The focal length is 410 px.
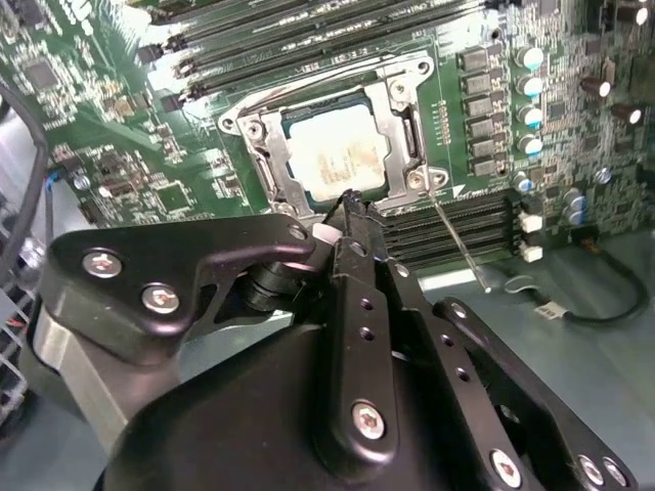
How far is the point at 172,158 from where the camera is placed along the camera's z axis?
205mm

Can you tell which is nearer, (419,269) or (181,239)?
(181,239)

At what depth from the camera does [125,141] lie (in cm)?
20.1

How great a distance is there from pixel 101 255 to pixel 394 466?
6.1 centimetres

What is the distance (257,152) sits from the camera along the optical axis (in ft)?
0.650

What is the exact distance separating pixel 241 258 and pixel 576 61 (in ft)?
0.581

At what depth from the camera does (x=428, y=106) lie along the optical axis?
19.0 cm

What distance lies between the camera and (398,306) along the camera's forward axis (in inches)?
4.12

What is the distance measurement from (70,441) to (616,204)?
325 mm

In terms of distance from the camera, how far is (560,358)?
184 millimetres

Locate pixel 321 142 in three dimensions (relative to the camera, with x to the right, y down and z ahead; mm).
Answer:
(-2, -48, 192)

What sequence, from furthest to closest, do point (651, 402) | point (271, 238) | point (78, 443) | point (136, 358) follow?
1. point (78, 443)
2. point (651, 402)
3. point (271, 238)
4. point (136, 358)

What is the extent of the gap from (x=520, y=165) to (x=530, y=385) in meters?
0.142

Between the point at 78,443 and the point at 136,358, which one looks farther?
the point at 78,443

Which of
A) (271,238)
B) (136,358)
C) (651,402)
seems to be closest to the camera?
(136,358)

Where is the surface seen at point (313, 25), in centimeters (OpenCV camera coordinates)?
(-0.5, -9.2, 16.9)

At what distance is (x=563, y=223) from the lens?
8.83 inches

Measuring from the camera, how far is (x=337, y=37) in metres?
0.173

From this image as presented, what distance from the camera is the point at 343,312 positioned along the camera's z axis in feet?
0.280

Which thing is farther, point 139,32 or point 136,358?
point 139,32

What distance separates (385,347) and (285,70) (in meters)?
0.142

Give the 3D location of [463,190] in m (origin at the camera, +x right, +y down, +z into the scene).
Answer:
(0.072, -0.028, 0.214)

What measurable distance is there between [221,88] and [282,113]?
30mm
